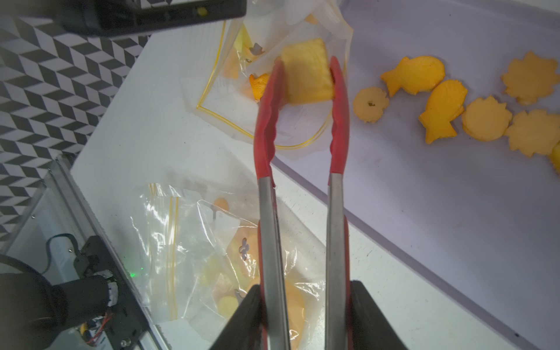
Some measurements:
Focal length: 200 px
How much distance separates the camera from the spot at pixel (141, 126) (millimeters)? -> 362 mm
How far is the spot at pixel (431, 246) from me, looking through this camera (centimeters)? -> 20 cm
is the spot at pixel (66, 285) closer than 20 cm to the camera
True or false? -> False
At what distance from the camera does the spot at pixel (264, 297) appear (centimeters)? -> 8 cm
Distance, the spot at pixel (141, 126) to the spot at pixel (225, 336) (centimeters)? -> 42 cm
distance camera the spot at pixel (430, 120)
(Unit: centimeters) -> 20 cm
